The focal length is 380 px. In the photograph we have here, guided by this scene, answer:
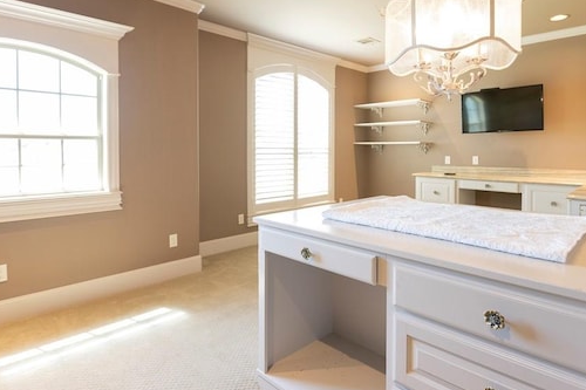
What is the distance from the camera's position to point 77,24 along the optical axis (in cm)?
283

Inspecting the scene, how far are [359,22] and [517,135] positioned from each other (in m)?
2.45

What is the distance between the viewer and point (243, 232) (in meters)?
4.70

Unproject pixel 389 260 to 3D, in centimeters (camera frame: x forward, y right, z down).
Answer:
(128, 33, 22)

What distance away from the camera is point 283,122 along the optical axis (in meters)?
5.05

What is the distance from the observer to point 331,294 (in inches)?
85.0

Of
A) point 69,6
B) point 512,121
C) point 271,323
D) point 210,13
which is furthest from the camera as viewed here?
point 512,121

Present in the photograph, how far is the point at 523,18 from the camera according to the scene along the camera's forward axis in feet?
12.8

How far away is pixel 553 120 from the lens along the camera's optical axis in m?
4.42

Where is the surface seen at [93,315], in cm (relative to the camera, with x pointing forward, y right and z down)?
(276, -145, 87)

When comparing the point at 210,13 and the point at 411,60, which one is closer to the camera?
the point at 411,60

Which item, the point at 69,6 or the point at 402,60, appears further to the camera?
the point at 69,6

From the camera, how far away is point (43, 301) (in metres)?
2.81

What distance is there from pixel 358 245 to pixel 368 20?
3.43m

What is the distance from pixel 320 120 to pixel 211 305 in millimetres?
3468

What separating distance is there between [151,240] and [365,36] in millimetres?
3414

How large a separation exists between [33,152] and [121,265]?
3.60 feet

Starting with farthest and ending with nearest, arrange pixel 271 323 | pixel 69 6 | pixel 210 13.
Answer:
1. pixel 210 13
2. pixel 69 6
3. pixel 271 323

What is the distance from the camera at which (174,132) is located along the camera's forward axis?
11.5ft

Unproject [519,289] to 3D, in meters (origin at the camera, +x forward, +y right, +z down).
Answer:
(0.99, 0.59, 0.25)

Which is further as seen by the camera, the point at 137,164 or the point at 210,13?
the point at 210,13

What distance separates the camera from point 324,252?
1491 millimetres

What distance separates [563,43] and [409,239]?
4407 millimetres
